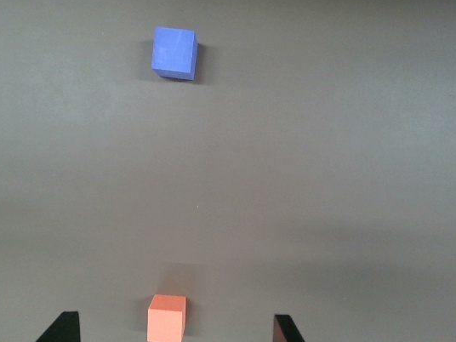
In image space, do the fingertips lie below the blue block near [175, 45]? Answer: Yes.
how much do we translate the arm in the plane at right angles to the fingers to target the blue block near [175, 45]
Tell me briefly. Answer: 2.4 centimeters left and 25.1 centimeters up in the tool frame.
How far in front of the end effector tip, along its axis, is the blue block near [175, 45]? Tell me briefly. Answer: It's 35.6 centimeters.
